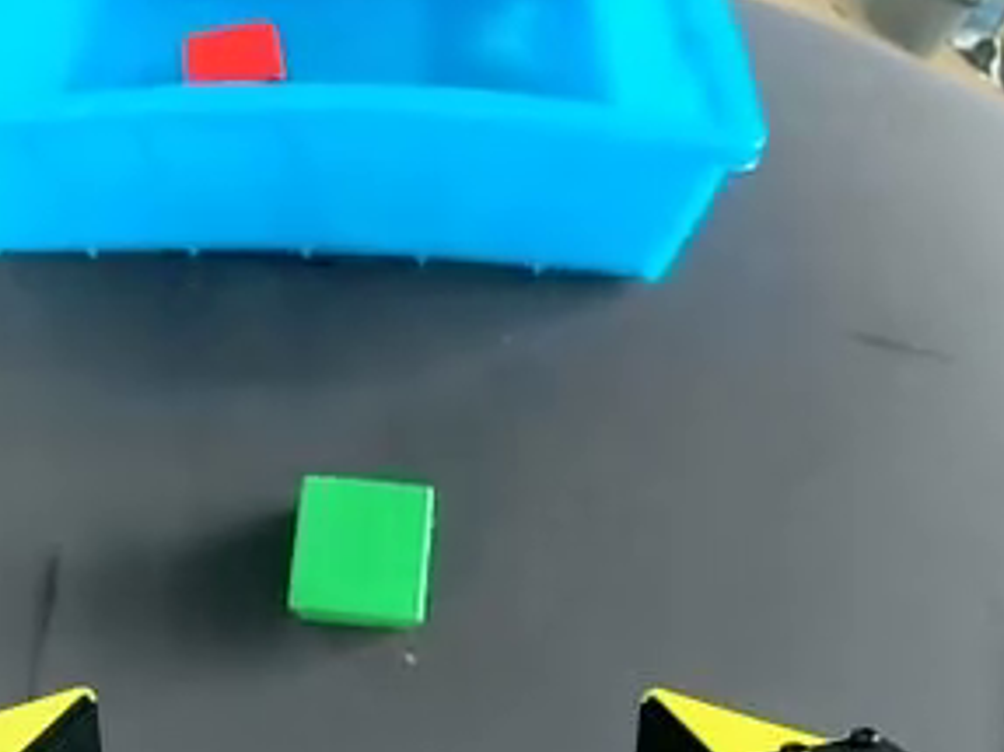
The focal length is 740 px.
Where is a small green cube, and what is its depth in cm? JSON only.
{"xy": [358, 526], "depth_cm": 16.2}
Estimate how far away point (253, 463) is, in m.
0.196
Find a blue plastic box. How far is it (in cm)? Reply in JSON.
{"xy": [540, 131], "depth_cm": 15.1}
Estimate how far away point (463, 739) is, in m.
0.172
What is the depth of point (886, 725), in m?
0.172
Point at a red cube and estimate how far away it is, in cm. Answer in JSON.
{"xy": [243, 50], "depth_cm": 20.2}
